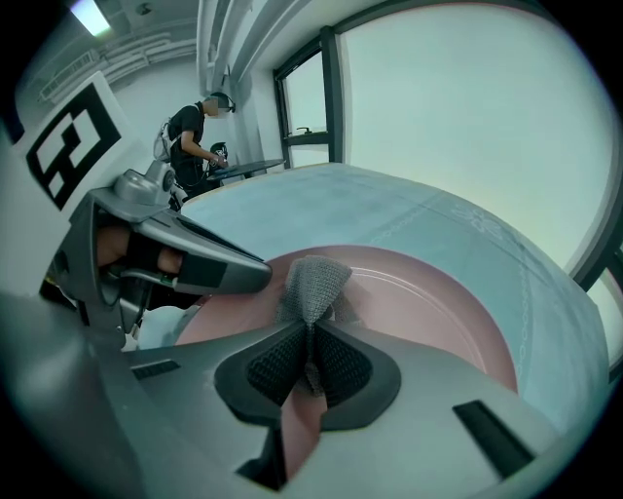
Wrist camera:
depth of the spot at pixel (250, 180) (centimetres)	55.3
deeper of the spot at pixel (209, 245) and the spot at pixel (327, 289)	spot at pixel (327, 289)
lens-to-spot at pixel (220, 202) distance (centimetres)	39.2
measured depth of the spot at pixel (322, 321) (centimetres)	9.9
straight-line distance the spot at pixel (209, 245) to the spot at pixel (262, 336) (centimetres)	6.5
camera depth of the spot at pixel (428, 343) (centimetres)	9.4
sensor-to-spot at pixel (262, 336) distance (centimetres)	7.5
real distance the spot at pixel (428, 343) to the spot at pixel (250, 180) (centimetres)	68.3
